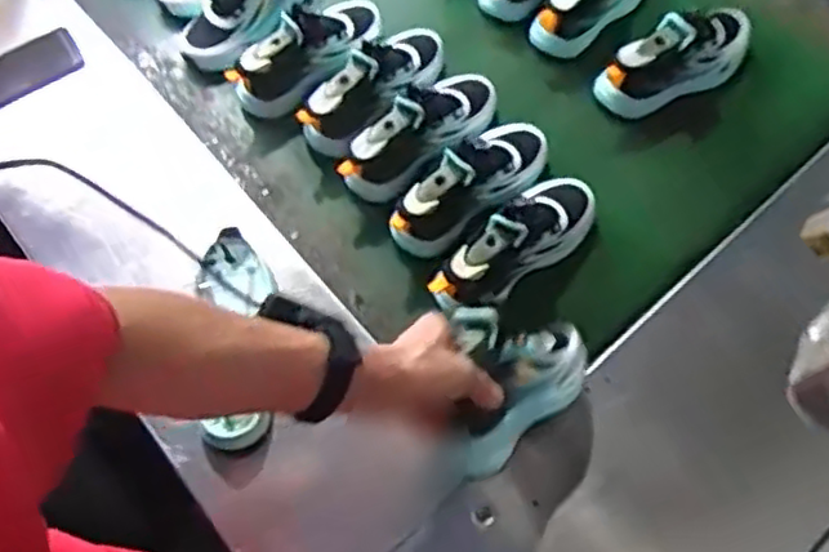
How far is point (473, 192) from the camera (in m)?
0.858
